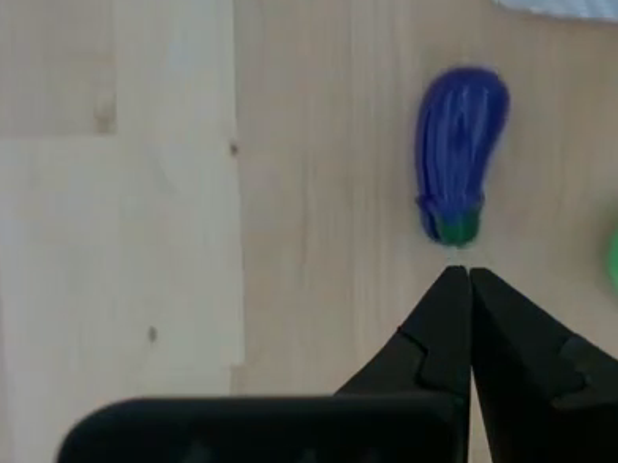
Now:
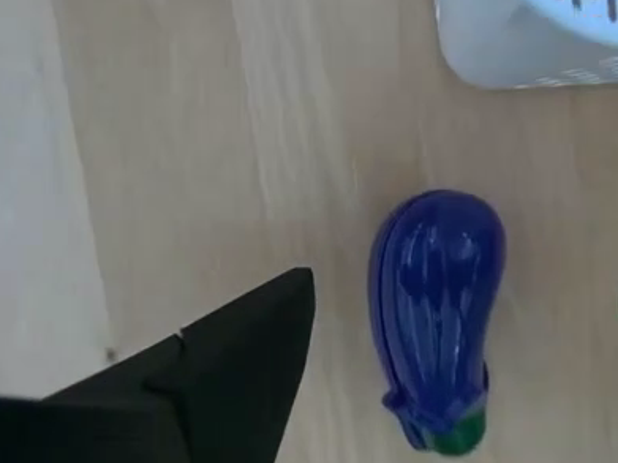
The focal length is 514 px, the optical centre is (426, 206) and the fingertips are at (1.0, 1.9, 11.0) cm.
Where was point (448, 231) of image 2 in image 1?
[474, 88]
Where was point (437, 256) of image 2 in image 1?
[465, 109]
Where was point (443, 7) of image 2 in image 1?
out of view
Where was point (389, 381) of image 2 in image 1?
[421, 189]
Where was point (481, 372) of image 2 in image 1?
[481, 192]
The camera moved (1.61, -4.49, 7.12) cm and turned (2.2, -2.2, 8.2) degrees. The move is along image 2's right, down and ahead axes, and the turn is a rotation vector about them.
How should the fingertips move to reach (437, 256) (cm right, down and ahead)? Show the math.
In image 1: (465, 109)
Lens distortion: small
Corrected for the turn = (465, 109) rotated by (-2.2, 2.2, -8.2) degrees = (472, 123)
Parallax in y = 123 - 256 = -133 px
Pixels from centre = 123 - 206 = -83 px
Depth = (focal length * move down - pixels from centre * move ahead) / parallax = (514 * (-4.49) - (-83) * 7.12) / (-133) = (-2307.86 - (-590.96)) / (-133) = -1716.9 / (-133) = 12.9 cm
Right of the camera = (x - centre x) * depth / focal length = (437 - 426) * 12.9 / 514 = 0.3 cm
Down from the camera = (y - centre y) * depth / focal length = (256 - 206) * 12.9 / 514 = 1.3 cm
Offset = (right, down, depth) - fingertips = (0.3, 1.3, 12.9) - (1.0, 1.9, 11.0) = (-0.7, -0.6, 1.9) cm
Would closing now pinch that exact spot? no
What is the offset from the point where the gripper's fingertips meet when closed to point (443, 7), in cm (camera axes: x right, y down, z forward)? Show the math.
In image 1: out of view, so can't triangulate
Estimated depth ~ 13.1 cm
Right of the camera = (x - centre x) * depth / focal length = (443 - 426) * 13.1 / 514 = 0.4 cm
Down from the camera = (y - centre y) * depth / focal length = (7 - 206) * 13.1 / 514 = -5.1 cm
Offset = (right, down, depth) - fingertips = (0.4, -5.1, 13.1) - (1.0, 1.9, 11.0) = (-0.6, -7.0, 2.1) cm
Would closing now pinch that exact spot? no
